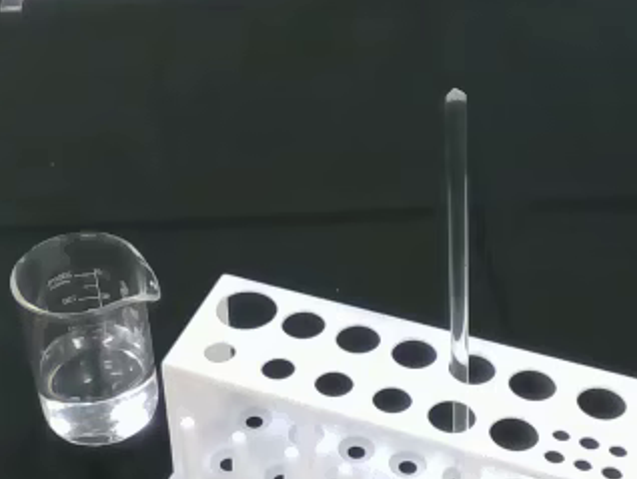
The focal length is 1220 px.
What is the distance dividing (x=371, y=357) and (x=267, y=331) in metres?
0.053

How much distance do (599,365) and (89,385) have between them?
0.943 feet

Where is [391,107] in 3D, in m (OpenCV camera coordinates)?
(0.054, -0.098, 0.910)

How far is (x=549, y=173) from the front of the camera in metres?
0.843

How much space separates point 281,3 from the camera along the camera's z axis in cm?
103.3

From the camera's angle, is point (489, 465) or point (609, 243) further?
point (609, 243)

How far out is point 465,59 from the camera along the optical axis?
960 millimetres

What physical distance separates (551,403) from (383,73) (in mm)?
443

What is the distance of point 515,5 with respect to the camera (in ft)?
3.369

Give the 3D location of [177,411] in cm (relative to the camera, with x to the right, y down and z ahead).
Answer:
(-6.9, 8.5, 59.8)

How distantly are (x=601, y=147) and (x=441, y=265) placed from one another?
17.6 centimetres

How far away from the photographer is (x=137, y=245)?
2.578 feet

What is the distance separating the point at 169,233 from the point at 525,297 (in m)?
0.231

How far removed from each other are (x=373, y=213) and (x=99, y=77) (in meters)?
0.269

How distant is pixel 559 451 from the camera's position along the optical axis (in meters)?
0.534

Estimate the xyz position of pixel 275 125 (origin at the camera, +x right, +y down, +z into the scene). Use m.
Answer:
(-0.031, -0.084, 0.892)

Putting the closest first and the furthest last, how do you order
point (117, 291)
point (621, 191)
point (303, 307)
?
point (303, 307)
point (117, 291)
point (621, 191)

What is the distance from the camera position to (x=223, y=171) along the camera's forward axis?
0.847m

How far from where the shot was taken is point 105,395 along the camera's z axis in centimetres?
63.2

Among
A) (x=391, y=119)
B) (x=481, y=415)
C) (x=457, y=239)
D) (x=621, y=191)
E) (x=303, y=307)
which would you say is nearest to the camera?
(x=457, y=239)

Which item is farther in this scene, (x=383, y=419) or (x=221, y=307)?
(x=221, y=307)

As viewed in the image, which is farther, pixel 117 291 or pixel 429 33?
pixel 429 33

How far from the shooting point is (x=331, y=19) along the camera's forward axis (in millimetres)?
1011
